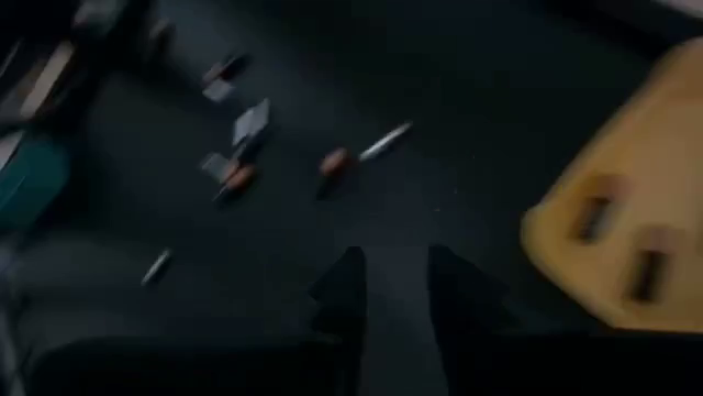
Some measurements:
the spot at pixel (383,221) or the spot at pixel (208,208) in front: spot at pixel (383,221)
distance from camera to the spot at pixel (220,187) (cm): 40.9
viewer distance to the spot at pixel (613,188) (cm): 23.3
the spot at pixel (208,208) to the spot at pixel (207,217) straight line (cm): 1.0
